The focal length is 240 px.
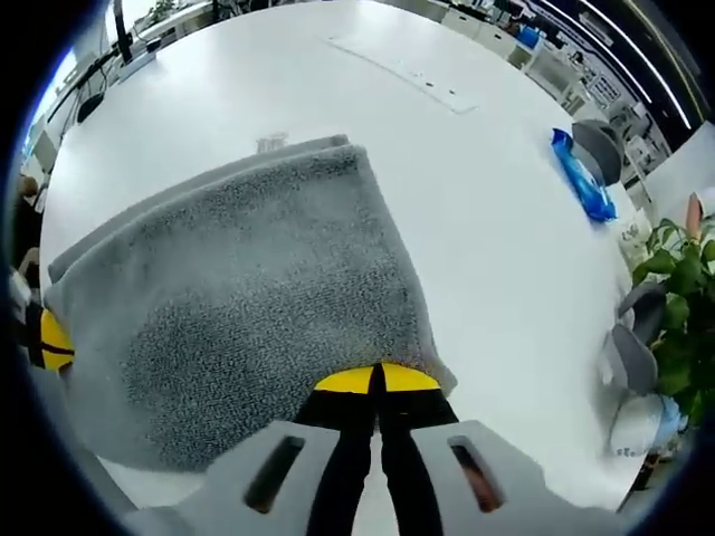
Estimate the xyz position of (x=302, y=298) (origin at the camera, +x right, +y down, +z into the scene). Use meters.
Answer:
(-0.034, 0.018, 0.115)

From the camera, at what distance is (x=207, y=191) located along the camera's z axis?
0.402 feet

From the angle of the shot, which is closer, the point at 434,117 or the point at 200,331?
the point at 200,331

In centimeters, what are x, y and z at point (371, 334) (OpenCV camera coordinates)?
(0.1, 3.6, 11.5)

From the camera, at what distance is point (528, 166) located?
223 millimetres

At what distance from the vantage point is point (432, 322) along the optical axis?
13.8 centimetres

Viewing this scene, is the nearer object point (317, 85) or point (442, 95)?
point (317, 85)

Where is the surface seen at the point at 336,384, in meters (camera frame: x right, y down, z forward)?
(-0.013, 0.050, 0.087)

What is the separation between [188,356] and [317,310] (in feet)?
0.274

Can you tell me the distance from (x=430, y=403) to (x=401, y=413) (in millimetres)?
12

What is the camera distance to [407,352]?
0.114m

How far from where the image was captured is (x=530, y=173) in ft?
0.716

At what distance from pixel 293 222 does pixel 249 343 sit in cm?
6.9

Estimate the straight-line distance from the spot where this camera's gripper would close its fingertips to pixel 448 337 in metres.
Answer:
0.040

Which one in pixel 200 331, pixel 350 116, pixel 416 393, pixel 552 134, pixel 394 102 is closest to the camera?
pixel 416 393

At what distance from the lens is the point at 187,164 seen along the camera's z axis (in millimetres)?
138

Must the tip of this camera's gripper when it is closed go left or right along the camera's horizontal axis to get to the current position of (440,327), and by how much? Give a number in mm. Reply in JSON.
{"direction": "right", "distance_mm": 33}

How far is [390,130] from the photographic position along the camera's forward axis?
0.611 ft

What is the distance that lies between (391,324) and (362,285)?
0.025 m

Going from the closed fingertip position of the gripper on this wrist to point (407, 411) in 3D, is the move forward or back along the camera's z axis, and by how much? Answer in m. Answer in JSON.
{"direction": "back", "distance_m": 0.057}

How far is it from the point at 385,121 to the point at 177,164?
190mm

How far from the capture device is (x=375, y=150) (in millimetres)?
174

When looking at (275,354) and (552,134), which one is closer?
(275,354)

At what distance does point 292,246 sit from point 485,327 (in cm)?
13.4

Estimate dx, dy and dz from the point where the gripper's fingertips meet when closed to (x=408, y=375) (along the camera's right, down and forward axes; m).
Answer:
(0.006, -0.006, -0.034)

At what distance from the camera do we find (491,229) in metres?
0.172

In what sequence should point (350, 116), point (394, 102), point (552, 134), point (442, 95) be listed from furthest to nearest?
point (552, 134) → point (442, 95) → point (394, 102) → point (350, 116)
